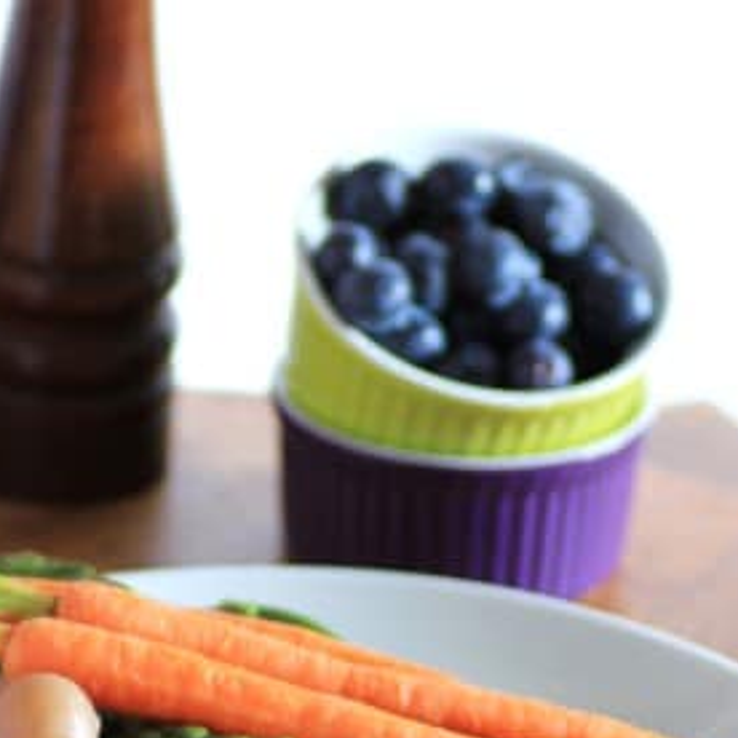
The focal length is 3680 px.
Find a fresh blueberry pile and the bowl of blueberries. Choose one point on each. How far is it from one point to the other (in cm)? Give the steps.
Fresh blueberry pile: pixel (479, 271), depth: about 89.4 cm
Bowl of blueberries: pixel (471, 300), depth: about 89.8 cm
Gap in the image plane: about 0.7 cm
Depth gap = 89.8 - 89.4 = 0.4 cm
Straight-line distance = sqrt(gap in the image plane^2 + depth gap^2) = sqrt(0.7^2 + 0.4^2) = 0.8 cm
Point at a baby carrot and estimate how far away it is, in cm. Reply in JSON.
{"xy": [426, 693], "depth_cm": 80.5}
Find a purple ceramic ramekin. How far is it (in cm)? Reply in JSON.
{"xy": [458, 509], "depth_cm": 89.5}
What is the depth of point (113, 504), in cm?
96.4
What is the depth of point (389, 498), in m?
0.897
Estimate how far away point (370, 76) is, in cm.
113.2
